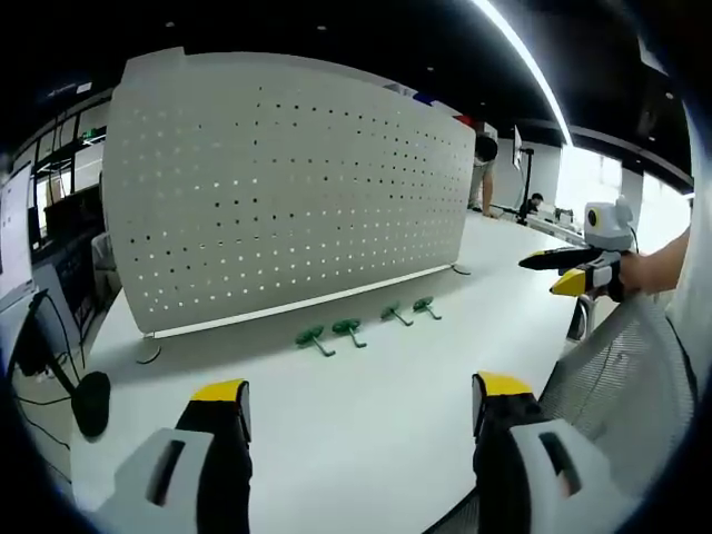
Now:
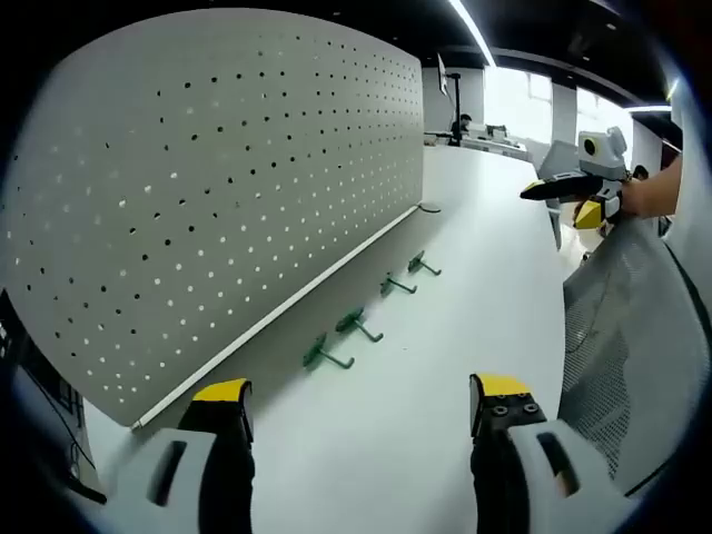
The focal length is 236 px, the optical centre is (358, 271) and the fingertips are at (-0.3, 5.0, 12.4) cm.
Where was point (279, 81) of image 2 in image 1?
[347, 134]
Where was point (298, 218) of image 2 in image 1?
[336, 240]
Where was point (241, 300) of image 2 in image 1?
[273, 284]
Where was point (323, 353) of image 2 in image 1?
[315, 340]
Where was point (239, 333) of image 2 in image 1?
[260, 308]
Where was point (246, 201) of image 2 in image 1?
[299, 215]
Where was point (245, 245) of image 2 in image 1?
[289, 245]
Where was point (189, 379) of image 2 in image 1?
[208, 323]
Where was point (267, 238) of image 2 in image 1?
[306, 247]
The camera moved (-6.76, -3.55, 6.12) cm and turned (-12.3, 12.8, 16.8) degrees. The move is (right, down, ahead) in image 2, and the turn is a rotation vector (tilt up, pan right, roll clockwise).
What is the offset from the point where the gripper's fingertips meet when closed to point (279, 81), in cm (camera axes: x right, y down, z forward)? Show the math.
Same point in image 1: (347, 134)
Lens distortion: too large to triangulate
Estimated depth ≈ 17.5 cm
Right of the camera ≈ -8.2 cm
Down from the camera ≈ -19.8 cm
Offset = (right, down, depth) − fingertips = (-8.2, -19.8, 17.5) − (-0.3, 5.0, 12.4) = (-7.9, -24.8, 5.1) cm
Between the fingers? no
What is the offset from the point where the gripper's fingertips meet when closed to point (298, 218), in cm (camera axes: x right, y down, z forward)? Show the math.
Same point in image 1: (336, 240)
Lens distortion: small
Corrected for the turn = (336, 240) rotated by (12.3, -12.8, -16.8) degrees = (262, 200)
Disparity in x = 262 − 298 = -36 px
Pixels from centre = 262 − 358 = -96 px
Depth = (focal length × move right − pixels from centre × move ahead) ÷ disparity = (236 × (-6.76) − (-96) × 6.12) ÷ (-36) = (-1595.36 − (-587.52)) ÷ (-36) = -1007.84 ÷ (-36) = 28.0 cm
Right of the camera ≈ -7.4 cm
Down from the camera ≈ -6.6 cm
Offset = (right, down, depth) − fingertips = (-7.4, -6.6, 28.0) − (-0.3, 5.0, 12.4) = (-7.1, -11.6, 15.6) cm
Between the fingers? no
